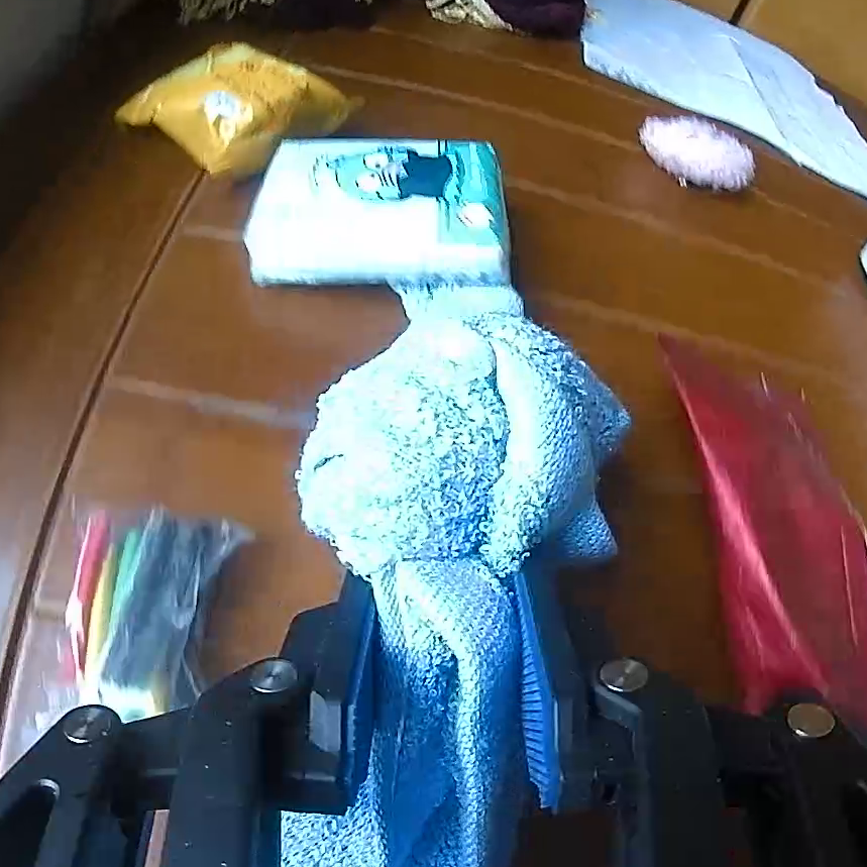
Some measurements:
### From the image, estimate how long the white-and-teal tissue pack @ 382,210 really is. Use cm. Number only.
7.7

